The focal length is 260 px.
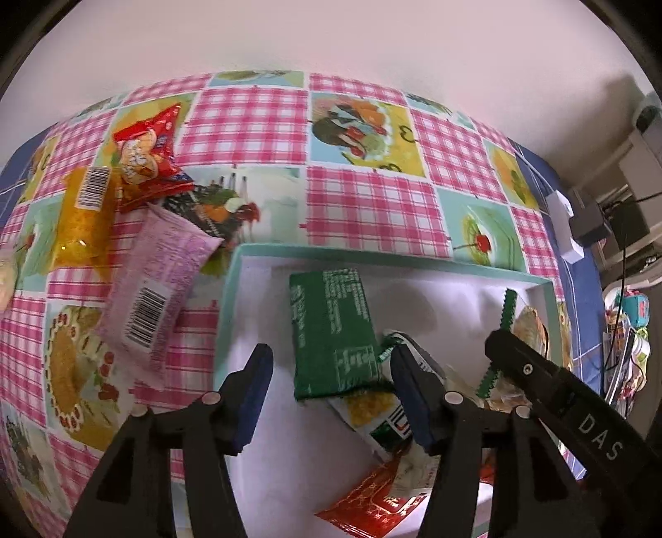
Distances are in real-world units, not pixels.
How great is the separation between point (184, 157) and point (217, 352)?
17.8cm

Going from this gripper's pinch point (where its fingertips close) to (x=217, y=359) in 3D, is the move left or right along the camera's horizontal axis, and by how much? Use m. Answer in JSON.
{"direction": "left", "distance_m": 0.057}

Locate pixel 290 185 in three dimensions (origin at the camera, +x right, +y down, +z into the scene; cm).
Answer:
(-3.1, -7.9, 19.2)

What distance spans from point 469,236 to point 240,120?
251 mm

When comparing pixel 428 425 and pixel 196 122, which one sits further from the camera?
pixel 196 122

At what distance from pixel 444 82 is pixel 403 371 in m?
0.38

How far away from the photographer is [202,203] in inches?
6.85

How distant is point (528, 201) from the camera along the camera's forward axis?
268 millimetres

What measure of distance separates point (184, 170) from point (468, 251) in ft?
0.87

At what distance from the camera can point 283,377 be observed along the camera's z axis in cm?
14.6

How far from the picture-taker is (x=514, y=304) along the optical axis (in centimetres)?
12.1

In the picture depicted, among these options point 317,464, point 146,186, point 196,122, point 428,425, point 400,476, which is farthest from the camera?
point 196,122

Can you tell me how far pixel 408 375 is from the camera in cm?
8.9

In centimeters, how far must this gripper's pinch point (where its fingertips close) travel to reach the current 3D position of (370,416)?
4.3

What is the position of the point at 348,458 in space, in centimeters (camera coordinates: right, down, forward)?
(1.2, 11.3, 13.6)

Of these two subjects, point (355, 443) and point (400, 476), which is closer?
point (400, 476)

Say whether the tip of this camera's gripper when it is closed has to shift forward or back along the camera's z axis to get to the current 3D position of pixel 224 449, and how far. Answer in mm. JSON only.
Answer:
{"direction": "back", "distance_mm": 70}

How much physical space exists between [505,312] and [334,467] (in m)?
0.14

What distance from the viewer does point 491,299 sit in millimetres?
196

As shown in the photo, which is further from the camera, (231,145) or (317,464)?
(231,145)

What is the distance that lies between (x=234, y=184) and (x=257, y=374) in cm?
15.5

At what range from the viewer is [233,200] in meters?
0.18

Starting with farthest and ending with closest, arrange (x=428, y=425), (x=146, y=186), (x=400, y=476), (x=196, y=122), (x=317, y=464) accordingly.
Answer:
(x=196, y=122) → (x=146, y=186) → (x=317, y=464) → (x=400, y=476) → (x=428, y=425)

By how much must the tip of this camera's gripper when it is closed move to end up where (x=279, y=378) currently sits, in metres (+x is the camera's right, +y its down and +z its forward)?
(-0.031, 0.023, 0.015)

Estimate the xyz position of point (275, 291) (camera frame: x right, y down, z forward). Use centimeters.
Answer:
(-3.5, 0.4, 16.0)

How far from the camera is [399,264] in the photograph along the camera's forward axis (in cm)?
16.7

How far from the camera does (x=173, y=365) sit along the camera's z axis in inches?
5.38
